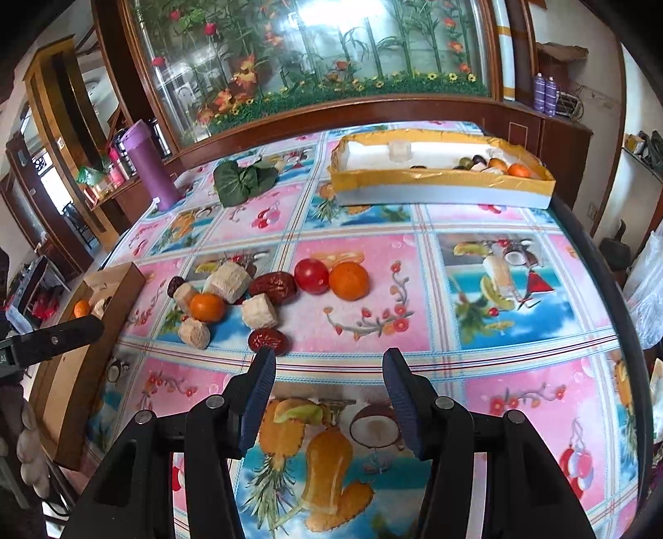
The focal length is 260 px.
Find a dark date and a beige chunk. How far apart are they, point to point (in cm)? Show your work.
Dark date: pixel (279, 287), depth ≈ 20.9 cm
Beige chunk: pixel (259, 313), depth ≈ 18.9 cm
Gap in the image plane ≈ 2.4 cm
Depth gap = 20.9 - 18.9 = 2.0 cm
Straight-line distance = √(gap in the image plane² + depth gap²) = √(2.4² + 2.0²) = 3.1 cm
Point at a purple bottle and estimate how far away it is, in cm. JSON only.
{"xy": [139, 144], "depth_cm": 35.8}
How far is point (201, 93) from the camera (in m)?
0.975
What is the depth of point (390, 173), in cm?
24.7
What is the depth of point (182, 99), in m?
0.993
